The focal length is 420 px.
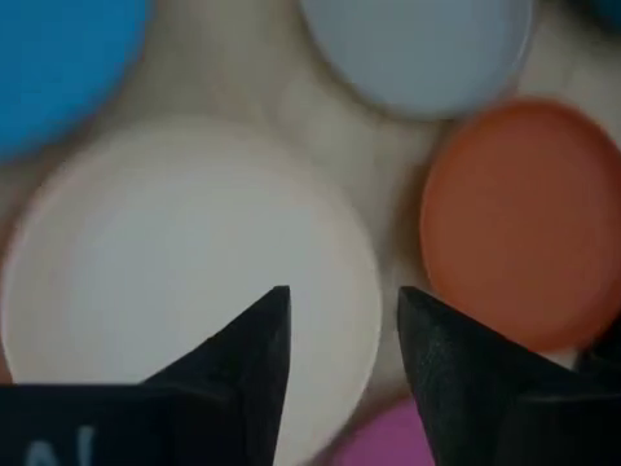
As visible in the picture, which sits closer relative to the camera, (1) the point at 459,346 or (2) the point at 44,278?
(1) the point at 459,346

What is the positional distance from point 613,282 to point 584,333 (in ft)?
0.169

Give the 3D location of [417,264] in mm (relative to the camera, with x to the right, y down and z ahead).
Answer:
(84, 25, 330)

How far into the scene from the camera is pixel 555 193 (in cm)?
34.5

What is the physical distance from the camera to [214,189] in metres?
0.251

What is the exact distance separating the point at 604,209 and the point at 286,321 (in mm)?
364

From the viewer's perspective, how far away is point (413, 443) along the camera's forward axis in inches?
13.06

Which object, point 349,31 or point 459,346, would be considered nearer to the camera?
point 459,346

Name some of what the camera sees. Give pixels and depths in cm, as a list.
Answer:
- cream plate (183,246): 24.8 cm

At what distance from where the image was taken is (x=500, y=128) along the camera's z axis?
324 millimetres

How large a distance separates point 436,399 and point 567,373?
0.027 meters

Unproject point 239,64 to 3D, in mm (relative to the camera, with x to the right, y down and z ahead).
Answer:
(-49, -118, 293)

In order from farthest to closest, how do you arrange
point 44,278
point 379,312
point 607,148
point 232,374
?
point 607,148 > point 379,312 > point 44,278 > point 232,374

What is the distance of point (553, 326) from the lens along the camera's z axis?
1.111 ft

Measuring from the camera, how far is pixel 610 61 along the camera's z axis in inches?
14.70

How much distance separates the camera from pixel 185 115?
11.17 inches

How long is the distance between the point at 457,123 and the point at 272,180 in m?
0.171

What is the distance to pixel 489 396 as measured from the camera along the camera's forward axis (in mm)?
63
